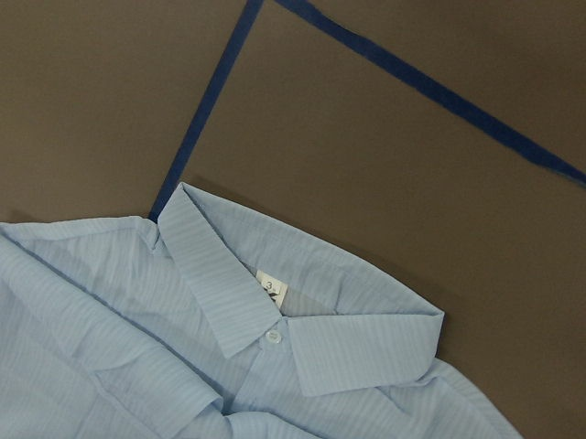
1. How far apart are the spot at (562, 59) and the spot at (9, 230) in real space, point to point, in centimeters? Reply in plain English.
I get 43.6 centimetres.
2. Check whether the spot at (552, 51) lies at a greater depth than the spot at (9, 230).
No.
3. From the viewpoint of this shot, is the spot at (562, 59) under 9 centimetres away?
No.
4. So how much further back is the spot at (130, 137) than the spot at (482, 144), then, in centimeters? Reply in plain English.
Depth difference is 7.3 centimetres.
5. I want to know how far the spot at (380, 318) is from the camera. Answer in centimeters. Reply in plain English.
The spot at (380, 318) sits about 28.2 centimetres away.
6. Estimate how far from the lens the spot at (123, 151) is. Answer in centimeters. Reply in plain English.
The camera is 32.2 centimetres from the spot at (123, 151).
